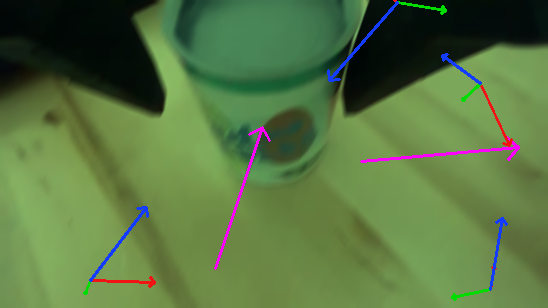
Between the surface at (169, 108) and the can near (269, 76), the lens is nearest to the can near (269, 76).
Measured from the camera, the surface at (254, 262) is 13.1 cm away.
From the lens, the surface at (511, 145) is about 15.5 cm away.
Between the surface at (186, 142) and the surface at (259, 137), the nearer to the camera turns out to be the surface at (259, 137).
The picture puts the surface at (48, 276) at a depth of 13.1 cm.
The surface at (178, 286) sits 12.7 cm from the camera.
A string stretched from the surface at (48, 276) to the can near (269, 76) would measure 14.5 cm.
